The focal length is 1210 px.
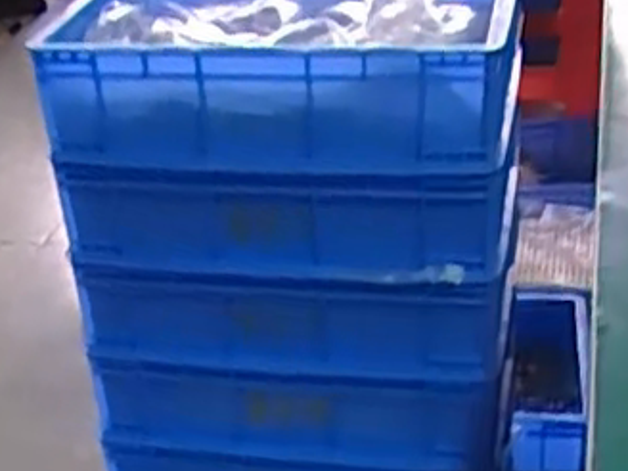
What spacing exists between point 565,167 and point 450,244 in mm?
1198

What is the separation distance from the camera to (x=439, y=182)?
39.77 inches

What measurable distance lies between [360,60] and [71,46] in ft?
0.820

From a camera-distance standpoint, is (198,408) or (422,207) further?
(198,408)

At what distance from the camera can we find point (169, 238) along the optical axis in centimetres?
109.7

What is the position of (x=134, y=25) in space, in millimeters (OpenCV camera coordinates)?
(-173, -202, 1164)

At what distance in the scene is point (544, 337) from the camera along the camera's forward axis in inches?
67.63

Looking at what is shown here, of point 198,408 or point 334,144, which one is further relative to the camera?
point 198,408

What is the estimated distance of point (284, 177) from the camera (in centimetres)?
103.8

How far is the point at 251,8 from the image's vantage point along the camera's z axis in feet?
3.901

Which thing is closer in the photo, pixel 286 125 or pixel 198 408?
pixel 286 125

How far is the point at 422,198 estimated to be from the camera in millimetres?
1023

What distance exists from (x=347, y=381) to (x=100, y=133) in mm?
323

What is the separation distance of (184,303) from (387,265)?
0.199 meters

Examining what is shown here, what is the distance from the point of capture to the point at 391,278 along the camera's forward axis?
3.449 ft

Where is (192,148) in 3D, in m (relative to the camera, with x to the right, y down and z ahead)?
(-0.108, -0.077, 1.071)

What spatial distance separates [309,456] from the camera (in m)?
1.184

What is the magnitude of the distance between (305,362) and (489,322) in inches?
6.95

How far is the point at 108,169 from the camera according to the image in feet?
3.579

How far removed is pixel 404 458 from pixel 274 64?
40.7 centimetres

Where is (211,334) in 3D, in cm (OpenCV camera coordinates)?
(-9.6, 9.3, 113.7)
